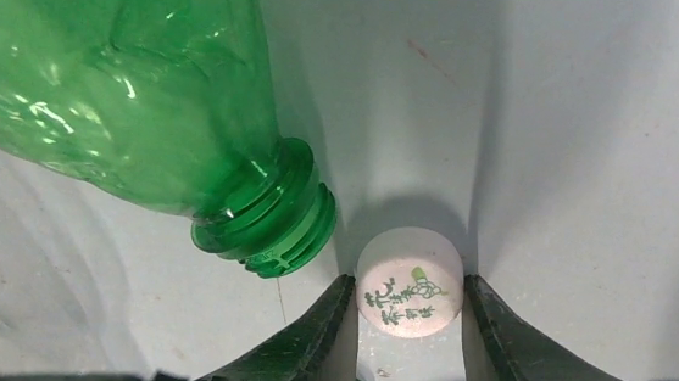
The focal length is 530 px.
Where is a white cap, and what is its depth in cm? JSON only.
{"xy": [410, 262], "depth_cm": 13.4}
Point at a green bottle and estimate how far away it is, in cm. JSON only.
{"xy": [79, 48], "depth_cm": 7.3}
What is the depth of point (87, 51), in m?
0.07
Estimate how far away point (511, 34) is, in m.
0.11
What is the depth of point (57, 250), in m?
0.14
